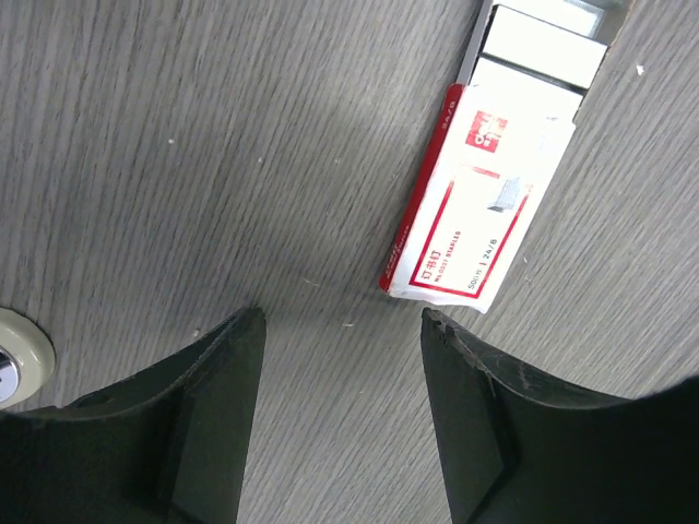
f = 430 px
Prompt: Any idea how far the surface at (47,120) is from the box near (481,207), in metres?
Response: 0.128 m

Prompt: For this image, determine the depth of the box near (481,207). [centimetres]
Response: 13.4 cm

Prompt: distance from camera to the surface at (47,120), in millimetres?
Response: 117 mm

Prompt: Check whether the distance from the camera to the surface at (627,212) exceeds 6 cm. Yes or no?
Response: yes

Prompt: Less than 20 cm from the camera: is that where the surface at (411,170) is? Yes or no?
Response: yes

